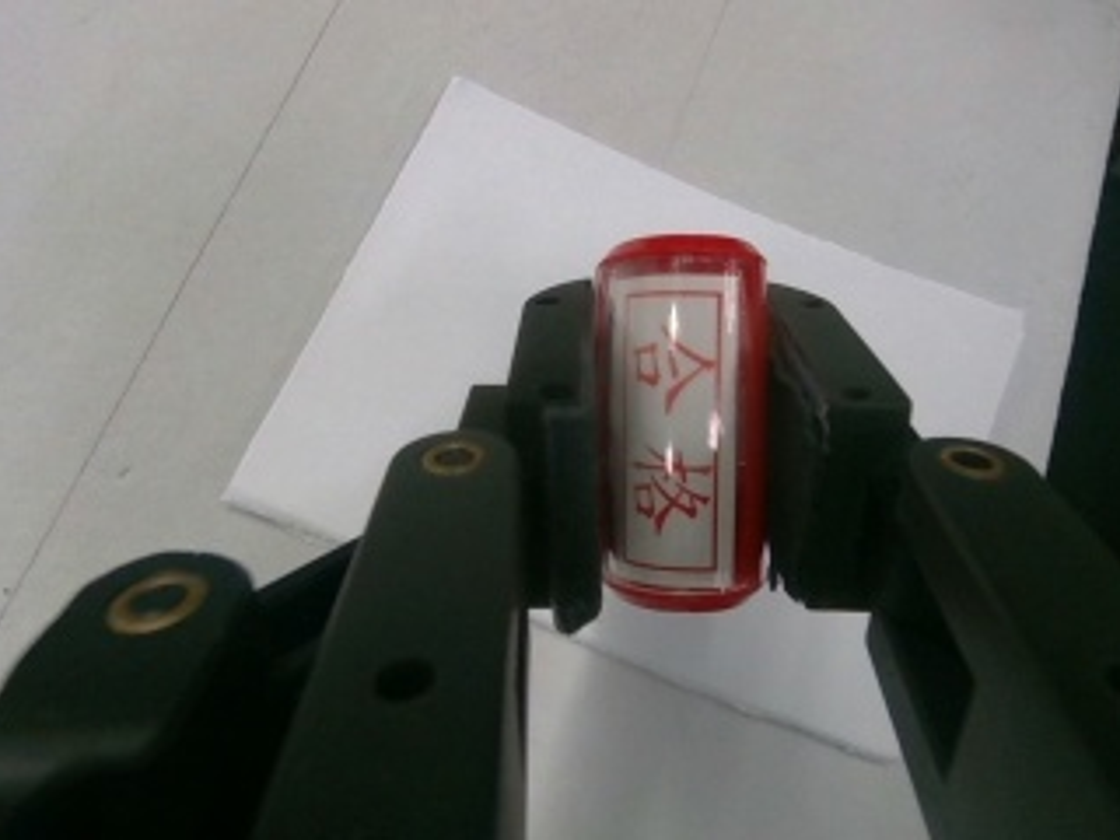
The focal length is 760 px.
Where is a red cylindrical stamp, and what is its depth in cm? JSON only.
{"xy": [684, 309], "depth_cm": 9.5}
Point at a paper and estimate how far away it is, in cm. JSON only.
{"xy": [519, 201], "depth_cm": 17.9}
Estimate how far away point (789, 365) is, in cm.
9.5
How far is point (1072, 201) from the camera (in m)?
0.196
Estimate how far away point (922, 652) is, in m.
0.079
